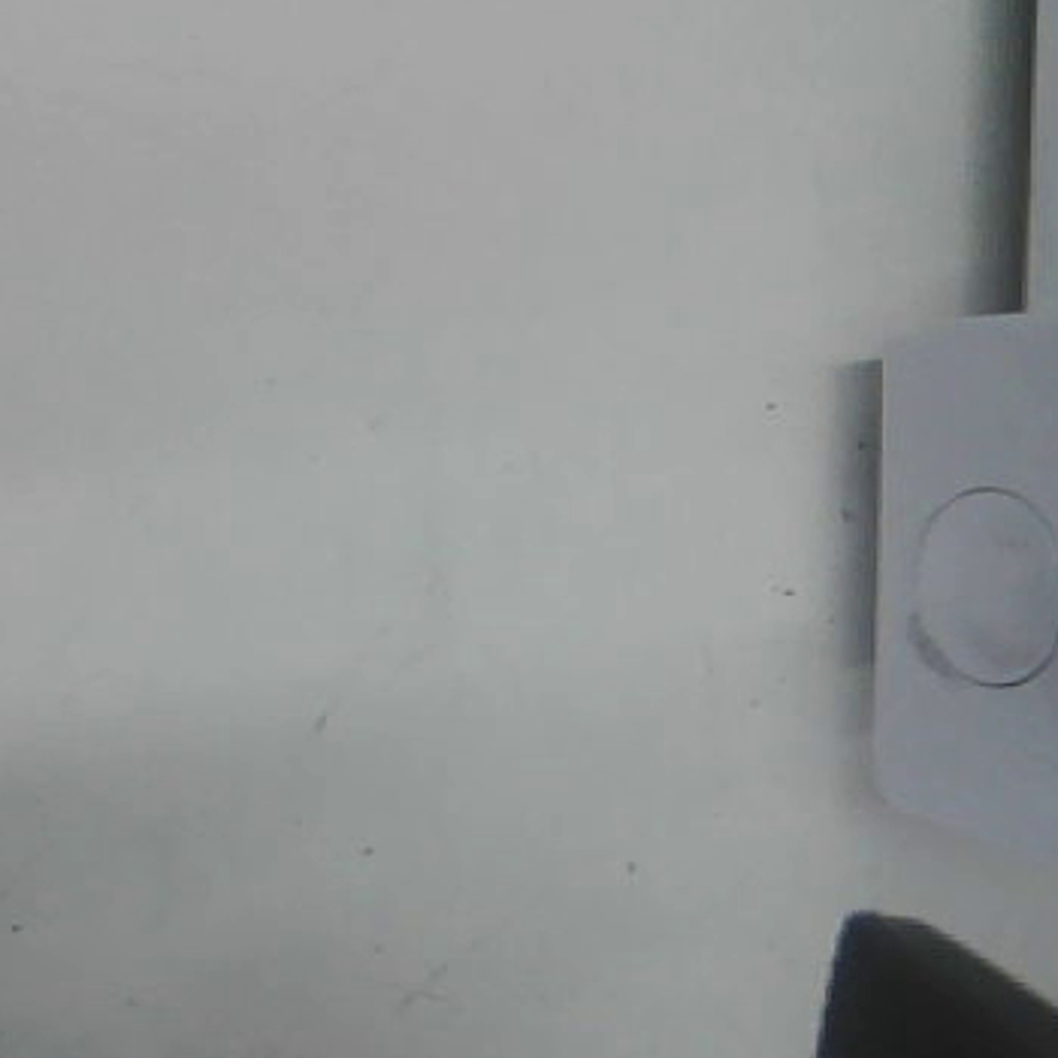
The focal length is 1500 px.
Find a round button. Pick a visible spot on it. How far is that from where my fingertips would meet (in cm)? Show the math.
Where the fingertips would meet: pixel (328, 1024), depth ≈ 12.0 cm
Round button: pixel (996, 593), depth ≈ 27.7 cm
Ahead = object depth − fingertip depth = 27.7 − 12.0 = 15.7 cm
Right of the fingertips ≈ 12.2 cm
Down from the fingertips ≈ -3.8 cm
Distance = √(ahead² + right² + down²) = √(15.7² + 12.2² + (-3.8)²) = 20.2 cm
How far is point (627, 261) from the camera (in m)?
0.295
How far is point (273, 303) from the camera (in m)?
0.270
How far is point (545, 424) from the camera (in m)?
0.293
